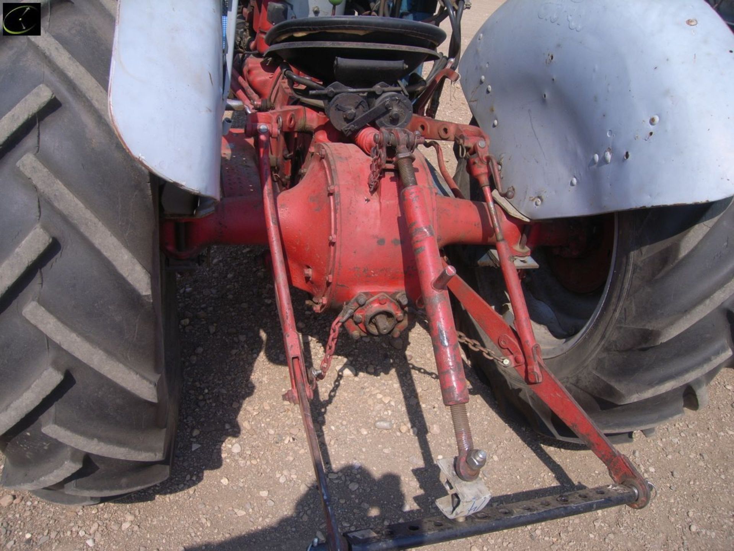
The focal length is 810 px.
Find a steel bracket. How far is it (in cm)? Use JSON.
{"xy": [460, 492], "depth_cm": 185.8}
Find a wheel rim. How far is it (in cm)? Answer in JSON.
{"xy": [556, 294], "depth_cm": 266.4}
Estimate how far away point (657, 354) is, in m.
2.098
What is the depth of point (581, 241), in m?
2.464
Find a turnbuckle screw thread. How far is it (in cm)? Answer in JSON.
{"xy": [461, 428], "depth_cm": 192.0}
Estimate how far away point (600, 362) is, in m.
2.201
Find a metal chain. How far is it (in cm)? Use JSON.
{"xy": [473, 344], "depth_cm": 220.5}
